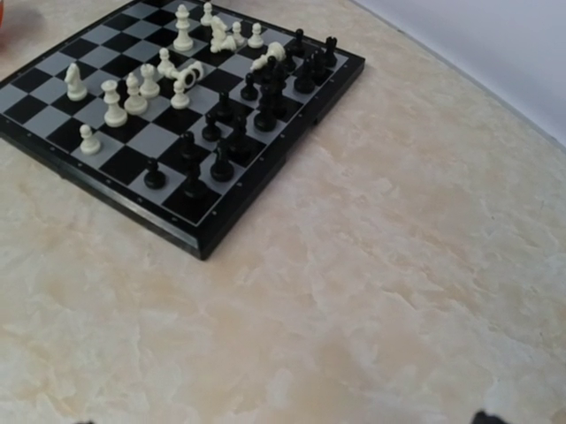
Point column 81, row 368 lies at roughly 25.4 cm from the camera.
Of point column 281, row 64 and point column 343, row 236, the lower depth value goes to point column 343, row 236.
Ranking point column 260, row 106 and point column 118, row 27 by depth, the farther comes out as point column 118, row 27.
The distance between the lens and point column 324, row 158 is 37.8 cm.
